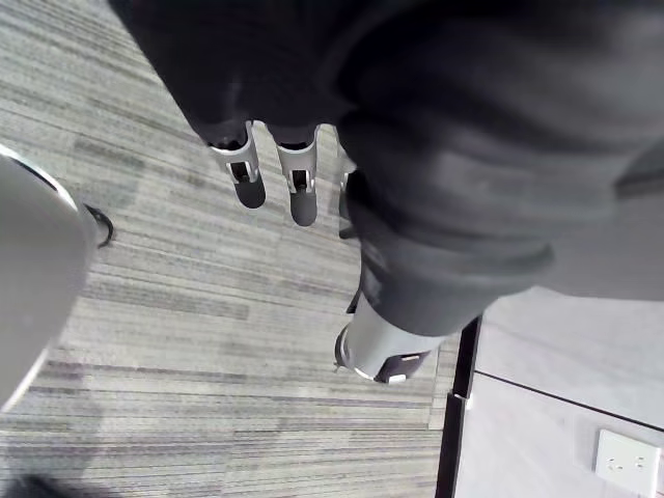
The surface at (603, 361) appears at a camera distance of 0.61 m.
The camera is separated from the surface at (92, 343) by 0.51 m.
The estimated depth of the surface at (472, 221) from the camera is 0.06 m.
